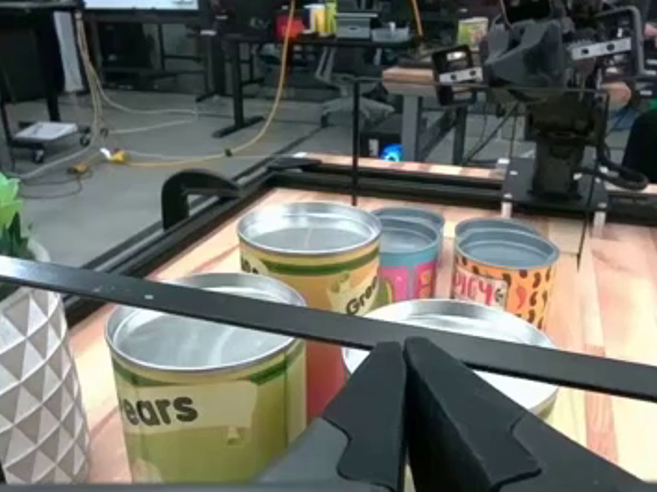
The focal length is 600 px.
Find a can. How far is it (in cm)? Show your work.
Location: (210, 377)
Edge pixels: (119, 394), (305, 394)
Size in pixels = 305 - 119 = 186 px
True size ≈ 6.0 cm
Depth = focal length · true size / size in pixels = 600 · 6.0 / 186 = 19.4 cm
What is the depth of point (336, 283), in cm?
26.5
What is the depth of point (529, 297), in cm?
35.1
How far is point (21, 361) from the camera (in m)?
0.264
